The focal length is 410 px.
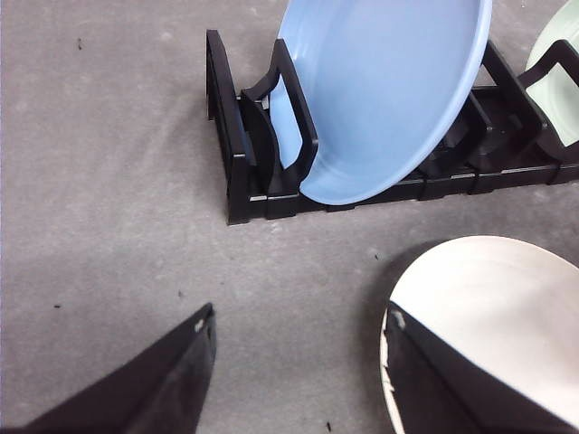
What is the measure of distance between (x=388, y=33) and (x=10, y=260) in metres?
0.287

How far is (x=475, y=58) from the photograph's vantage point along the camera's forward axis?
7.90 inches

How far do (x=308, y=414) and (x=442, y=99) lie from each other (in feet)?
0.652

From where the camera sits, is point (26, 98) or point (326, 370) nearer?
point (326, 370)

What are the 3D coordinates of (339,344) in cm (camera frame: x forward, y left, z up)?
(27.8, -2.6, -8.6)

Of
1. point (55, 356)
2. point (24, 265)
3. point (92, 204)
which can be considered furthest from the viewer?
point (92, 204)

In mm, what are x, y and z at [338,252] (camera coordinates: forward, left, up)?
(316, -29, -28)

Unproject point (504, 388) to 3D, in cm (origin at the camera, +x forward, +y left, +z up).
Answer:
(8.1, -4.0, -3.4)

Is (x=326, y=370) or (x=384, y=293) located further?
(x=384, y=293)

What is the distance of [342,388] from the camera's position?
263 mm

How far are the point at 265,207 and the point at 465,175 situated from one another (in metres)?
0.174

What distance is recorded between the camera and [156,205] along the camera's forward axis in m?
0.307

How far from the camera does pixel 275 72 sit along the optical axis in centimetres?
32.8

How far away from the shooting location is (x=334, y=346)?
10.88 inches

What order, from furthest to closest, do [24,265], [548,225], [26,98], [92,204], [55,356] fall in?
[548,225] → [26,98] → [92,204] → [24,265] → [55,356]

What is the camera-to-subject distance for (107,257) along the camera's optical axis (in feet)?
0.916

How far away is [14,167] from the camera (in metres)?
0.301

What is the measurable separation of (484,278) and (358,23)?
212 millimetres

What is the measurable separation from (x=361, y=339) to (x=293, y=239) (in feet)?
0.288

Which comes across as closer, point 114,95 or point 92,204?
point 92,204

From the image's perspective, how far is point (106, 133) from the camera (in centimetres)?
33.3

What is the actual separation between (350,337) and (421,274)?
68 mm

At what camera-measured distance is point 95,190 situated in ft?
0.997
